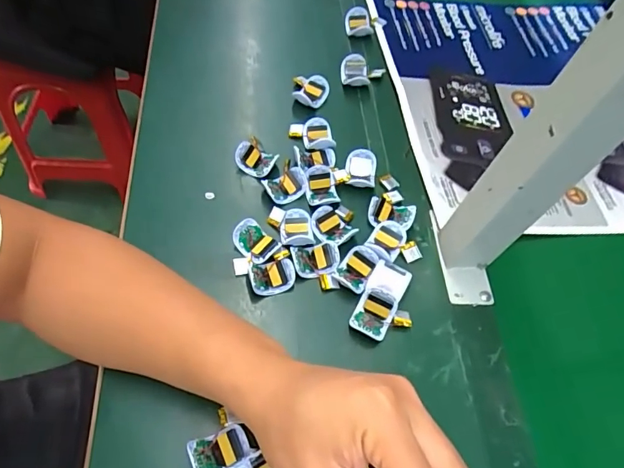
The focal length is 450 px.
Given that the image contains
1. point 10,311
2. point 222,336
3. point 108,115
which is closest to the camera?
point 222,336

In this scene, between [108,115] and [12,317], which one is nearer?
[12,317]

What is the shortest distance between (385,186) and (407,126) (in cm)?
9.0

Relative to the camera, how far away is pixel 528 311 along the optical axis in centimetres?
58.4

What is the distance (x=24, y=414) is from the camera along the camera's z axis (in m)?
0.44

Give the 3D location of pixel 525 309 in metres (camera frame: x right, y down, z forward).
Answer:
(0.254, 0.091, 0.583)

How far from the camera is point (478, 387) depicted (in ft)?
1.25

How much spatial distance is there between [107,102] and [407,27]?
71.3cm

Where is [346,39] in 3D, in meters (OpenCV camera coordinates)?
(0.041, -0.243, 0.583)

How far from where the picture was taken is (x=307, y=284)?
0.41 m

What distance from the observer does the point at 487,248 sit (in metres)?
0.40

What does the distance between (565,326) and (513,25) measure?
39.6 cm

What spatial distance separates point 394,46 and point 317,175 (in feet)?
0.78

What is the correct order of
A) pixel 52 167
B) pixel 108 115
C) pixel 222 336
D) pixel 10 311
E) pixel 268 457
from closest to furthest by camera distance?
pixel 268 457 < pixel 222 336 < pixel 10 311 < pixel 108 115 < pixel 52 167

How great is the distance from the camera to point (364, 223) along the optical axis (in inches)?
17.48

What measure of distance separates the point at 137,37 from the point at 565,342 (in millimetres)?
900

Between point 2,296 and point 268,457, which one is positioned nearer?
point 268,457

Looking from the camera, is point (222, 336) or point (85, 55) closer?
point (222, 336)

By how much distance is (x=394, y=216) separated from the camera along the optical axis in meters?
0.44

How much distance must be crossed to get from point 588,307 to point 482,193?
29.0cm

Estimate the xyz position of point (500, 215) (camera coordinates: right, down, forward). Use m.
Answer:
(0.137, -0.013, 0.358)

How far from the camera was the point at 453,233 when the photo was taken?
0.41 metres

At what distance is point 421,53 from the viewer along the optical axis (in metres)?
0.58
